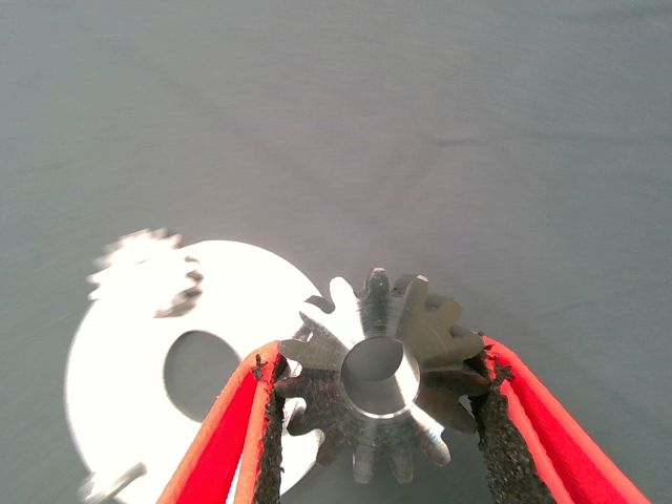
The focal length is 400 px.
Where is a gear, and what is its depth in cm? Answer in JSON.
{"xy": [383, 380], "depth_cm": 8.7}
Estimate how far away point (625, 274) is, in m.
0.20
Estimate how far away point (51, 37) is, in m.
0.23
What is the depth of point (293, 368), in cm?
8.3
